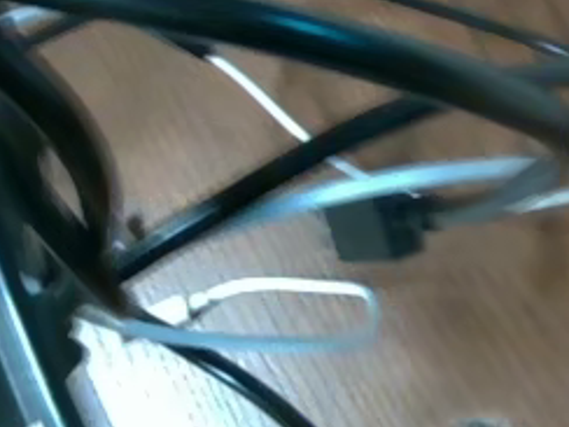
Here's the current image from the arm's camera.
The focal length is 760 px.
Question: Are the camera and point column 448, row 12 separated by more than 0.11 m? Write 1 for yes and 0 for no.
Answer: 1

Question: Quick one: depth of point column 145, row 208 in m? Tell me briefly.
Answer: Its depth is about 0.273 m.

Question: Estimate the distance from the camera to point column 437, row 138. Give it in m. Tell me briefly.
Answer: Looks like 0.255 m.

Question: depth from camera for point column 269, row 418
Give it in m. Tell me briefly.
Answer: The depth is 0.245 m.

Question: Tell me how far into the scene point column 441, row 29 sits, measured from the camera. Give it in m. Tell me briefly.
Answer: That's 0.264 m.

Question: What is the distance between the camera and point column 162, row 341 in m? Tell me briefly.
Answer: Approximately 0.255 m.

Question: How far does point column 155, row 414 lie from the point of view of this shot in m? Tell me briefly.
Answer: I'd say 0.254 m.

